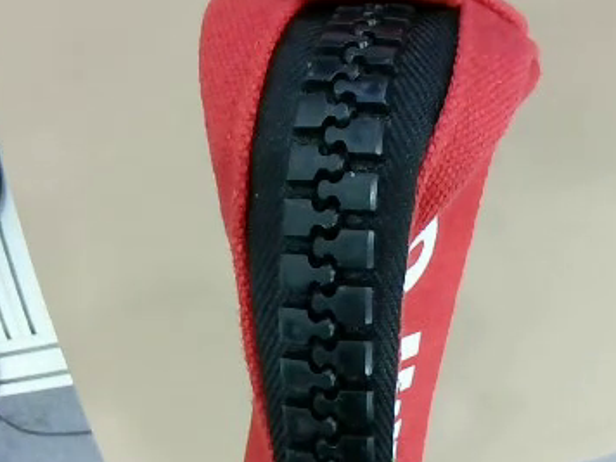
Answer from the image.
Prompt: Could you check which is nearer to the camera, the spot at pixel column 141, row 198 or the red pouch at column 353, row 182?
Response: The red pouch at column 353, row 182

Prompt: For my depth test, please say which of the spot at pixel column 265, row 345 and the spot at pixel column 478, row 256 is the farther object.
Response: The spot at pixel column 478, row 256

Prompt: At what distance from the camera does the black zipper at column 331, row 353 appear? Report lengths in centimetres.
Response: 8.2 centimeters

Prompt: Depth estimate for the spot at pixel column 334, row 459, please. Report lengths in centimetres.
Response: 8.5 centimeters

